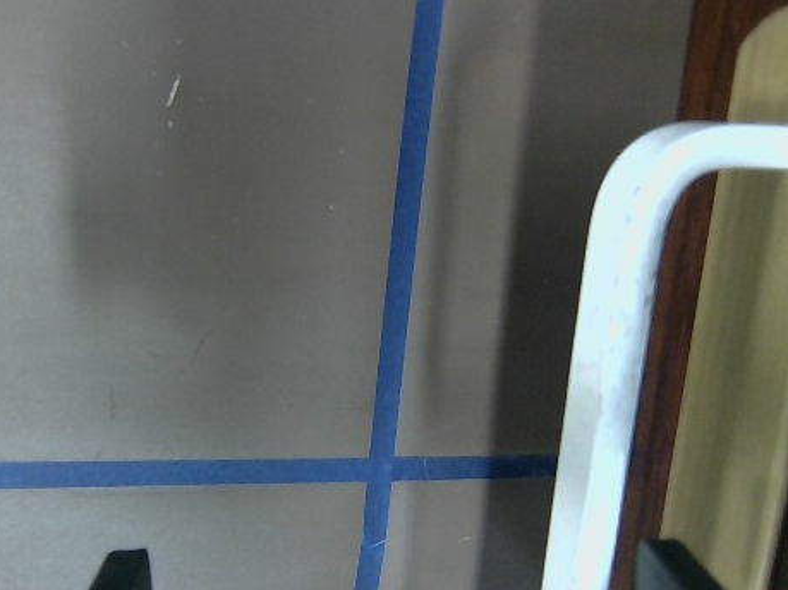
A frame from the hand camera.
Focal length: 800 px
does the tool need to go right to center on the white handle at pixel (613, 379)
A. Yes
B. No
A.
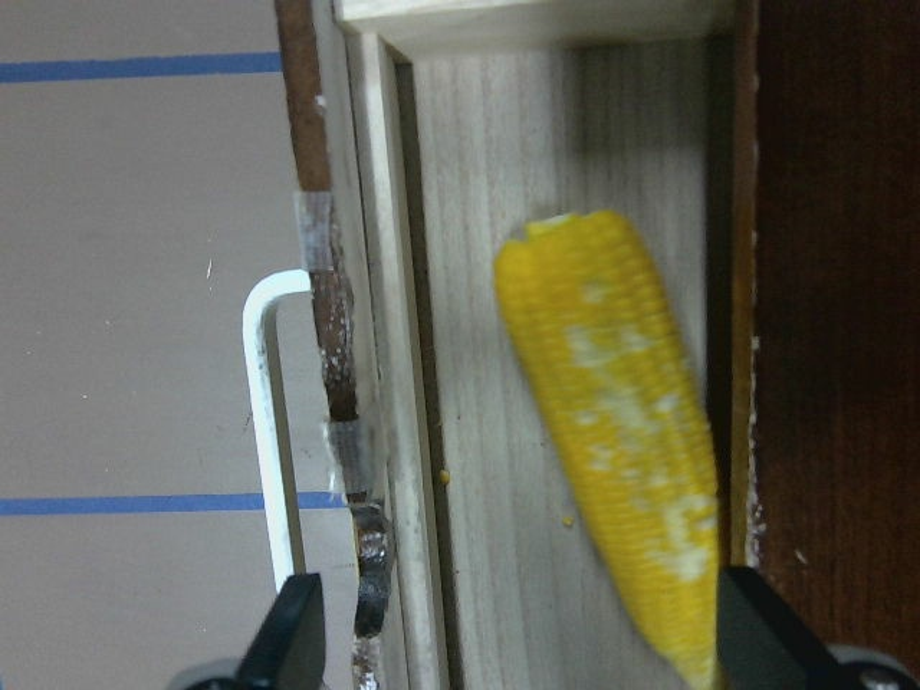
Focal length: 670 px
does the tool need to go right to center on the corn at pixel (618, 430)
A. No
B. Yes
B.
